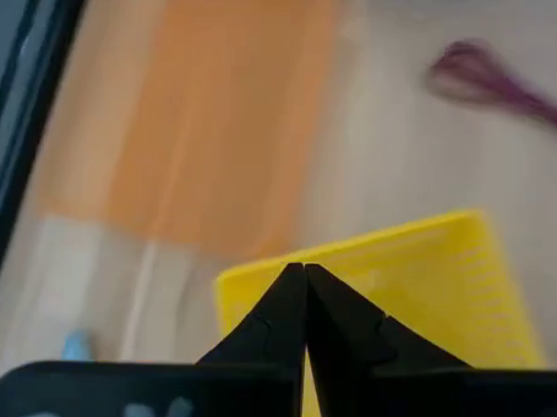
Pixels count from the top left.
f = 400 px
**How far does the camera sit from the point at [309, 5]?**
33.6 centimetres

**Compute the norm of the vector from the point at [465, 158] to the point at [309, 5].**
18.0 centimetres

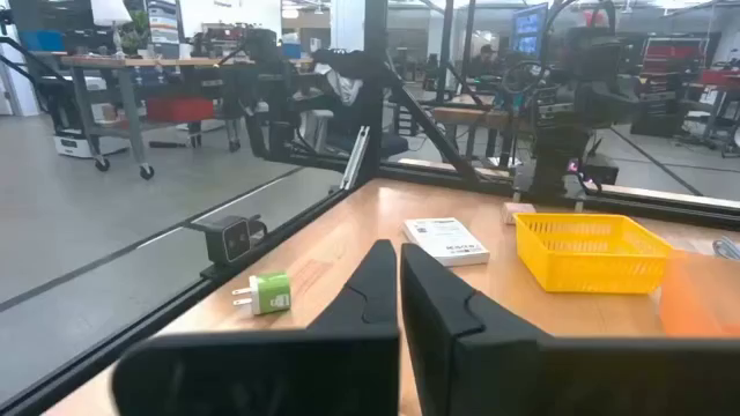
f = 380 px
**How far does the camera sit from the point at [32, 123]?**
485.1 centimetres

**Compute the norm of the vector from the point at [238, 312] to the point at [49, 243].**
224.4 centimetres

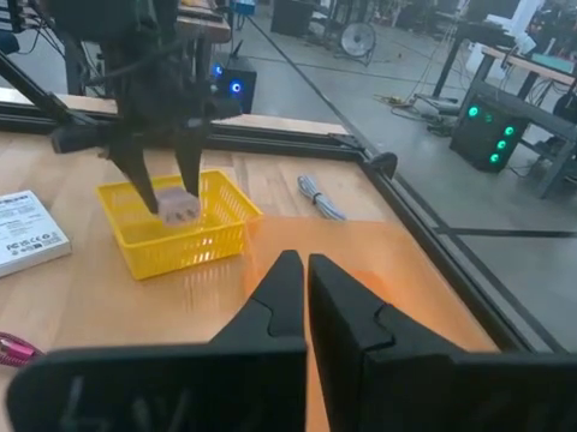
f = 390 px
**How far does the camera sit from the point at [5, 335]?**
30.1 centimetres

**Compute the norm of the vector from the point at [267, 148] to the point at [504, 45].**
372.5 centimetres

